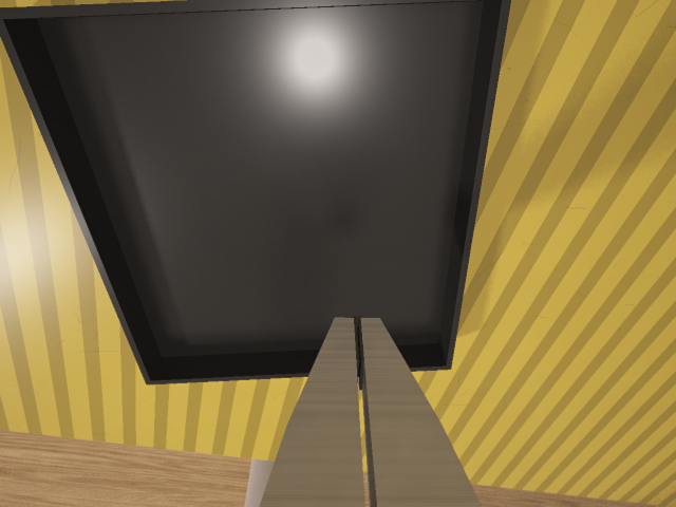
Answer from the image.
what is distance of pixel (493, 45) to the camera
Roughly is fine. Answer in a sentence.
It's about 14 centimeters away.
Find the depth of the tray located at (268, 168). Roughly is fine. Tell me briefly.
Around 18 centimeters.
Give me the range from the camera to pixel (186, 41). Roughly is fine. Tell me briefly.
Estimated at 15 centimeters.
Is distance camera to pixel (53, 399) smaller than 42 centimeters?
Yes
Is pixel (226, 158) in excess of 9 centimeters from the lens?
Yes
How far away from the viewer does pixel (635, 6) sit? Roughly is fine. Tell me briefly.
Close to 15 centimeters.
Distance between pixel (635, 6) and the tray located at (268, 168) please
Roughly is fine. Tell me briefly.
Straight line: 16 centimeters.
